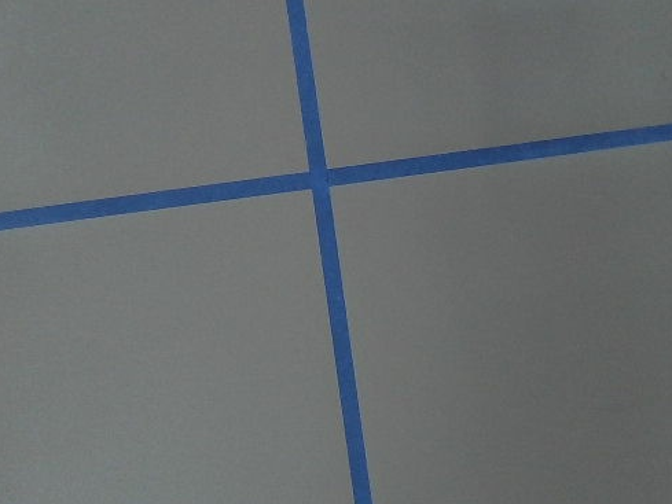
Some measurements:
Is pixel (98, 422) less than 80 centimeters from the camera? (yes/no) yes
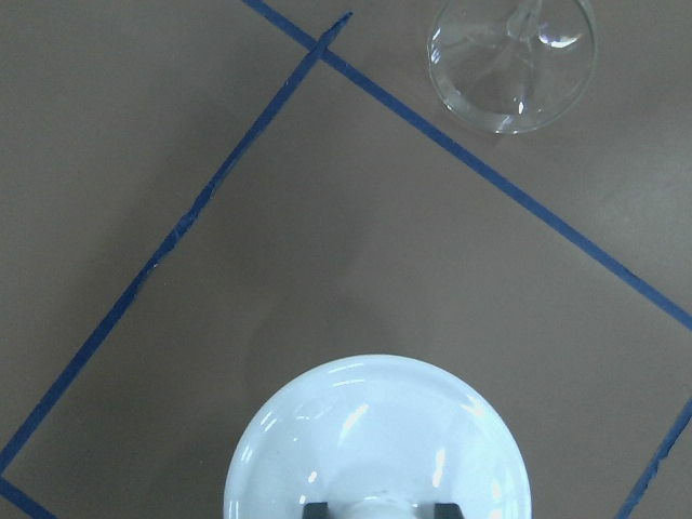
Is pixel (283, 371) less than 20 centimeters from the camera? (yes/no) no
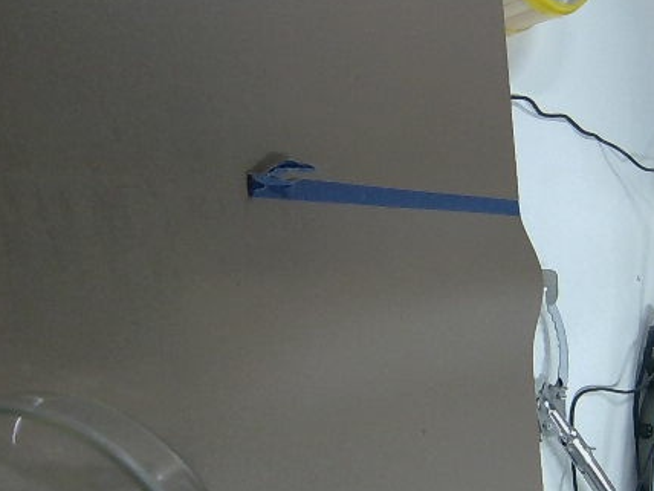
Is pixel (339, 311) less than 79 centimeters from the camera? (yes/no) yes
